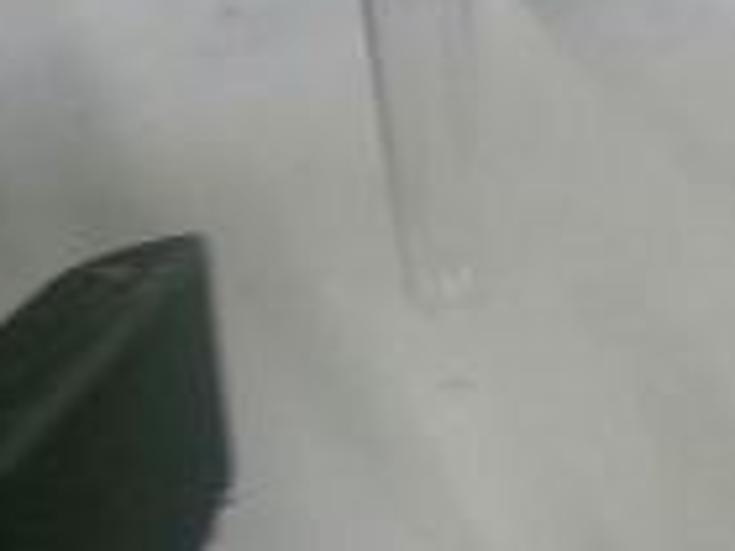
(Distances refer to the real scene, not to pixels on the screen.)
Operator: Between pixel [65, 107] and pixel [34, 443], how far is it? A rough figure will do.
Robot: My estimate is 259 millimeters.
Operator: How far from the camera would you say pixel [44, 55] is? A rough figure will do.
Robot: Close to 335 millimeters.
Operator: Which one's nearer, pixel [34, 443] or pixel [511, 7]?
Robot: Pixel [34, 443], by the look of it.
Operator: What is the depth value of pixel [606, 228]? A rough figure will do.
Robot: It's roughly 248 millimeters from the lens.
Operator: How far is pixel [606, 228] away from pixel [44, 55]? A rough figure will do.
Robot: Approximately 171 millimeters.
